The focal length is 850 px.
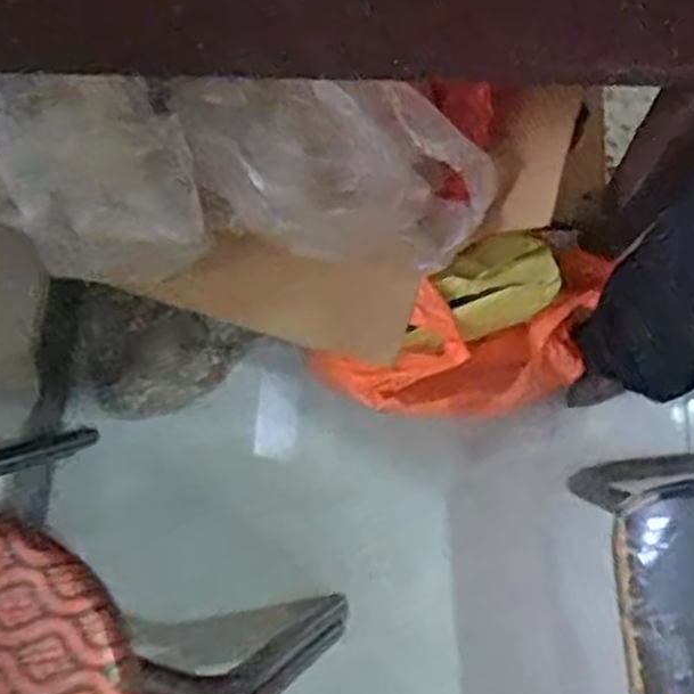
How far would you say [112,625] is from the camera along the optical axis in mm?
698

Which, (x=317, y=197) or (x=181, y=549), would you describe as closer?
(x=317, y=197)

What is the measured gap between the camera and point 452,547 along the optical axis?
1.154m

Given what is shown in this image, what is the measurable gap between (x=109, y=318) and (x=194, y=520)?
28.1cm

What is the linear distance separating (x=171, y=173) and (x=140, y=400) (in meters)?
0.463

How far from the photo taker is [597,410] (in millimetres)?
1125

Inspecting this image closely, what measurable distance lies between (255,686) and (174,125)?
0.476 meters

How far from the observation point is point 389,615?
1.154 m

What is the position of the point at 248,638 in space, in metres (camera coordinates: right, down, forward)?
(-0.106, 0.336, 1.154)

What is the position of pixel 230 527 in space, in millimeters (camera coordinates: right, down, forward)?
(-134, 212, 1168)

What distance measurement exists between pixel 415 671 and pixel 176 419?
42.6 centimetres

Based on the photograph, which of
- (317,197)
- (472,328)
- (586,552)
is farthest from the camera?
(586,552)

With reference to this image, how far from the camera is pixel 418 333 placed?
0.837 meters

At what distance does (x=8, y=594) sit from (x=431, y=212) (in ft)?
1.360

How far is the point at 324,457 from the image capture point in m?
1.184

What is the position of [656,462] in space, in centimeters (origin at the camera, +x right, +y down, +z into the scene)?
(38.6, 14.1, 106.4)

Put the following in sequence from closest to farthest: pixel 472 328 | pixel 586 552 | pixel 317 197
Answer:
pixel 317 197, pixel 472 328, pixel 586 552

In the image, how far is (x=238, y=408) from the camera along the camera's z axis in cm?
118.5

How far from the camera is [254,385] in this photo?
117.8 centimetres

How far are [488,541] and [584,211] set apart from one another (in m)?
0.477

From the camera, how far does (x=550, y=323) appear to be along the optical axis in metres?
0.930

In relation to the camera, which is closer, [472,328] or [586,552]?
[472,328]
